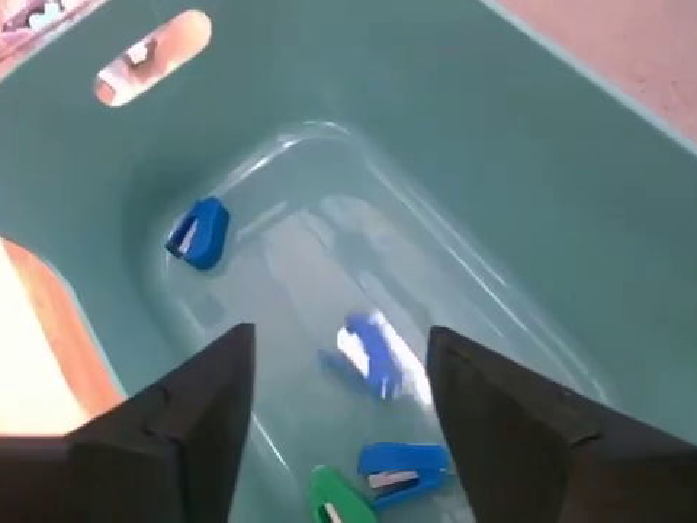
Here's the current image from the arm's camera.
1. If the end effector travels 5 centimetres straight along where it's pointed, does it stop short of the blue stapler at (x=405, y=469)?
yes
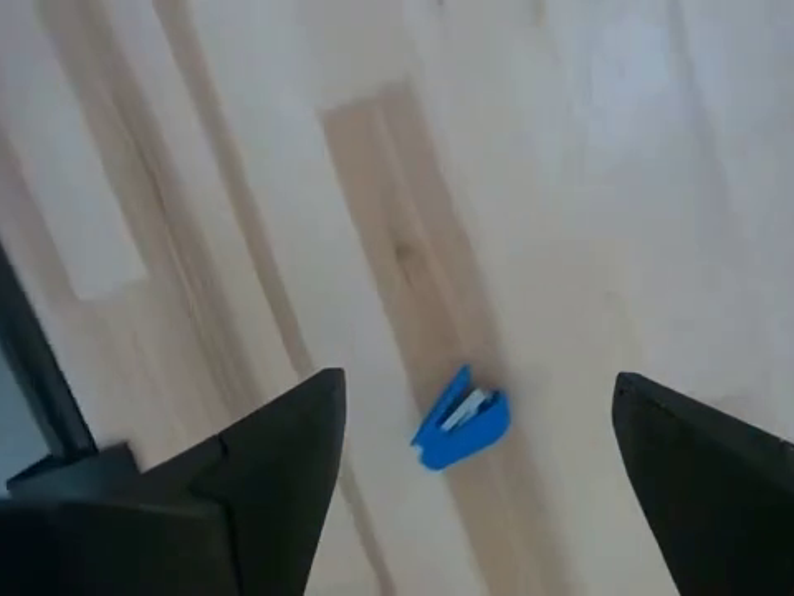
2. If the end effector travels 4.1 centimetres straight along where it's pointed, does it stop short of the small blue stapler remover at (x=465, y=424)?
yes
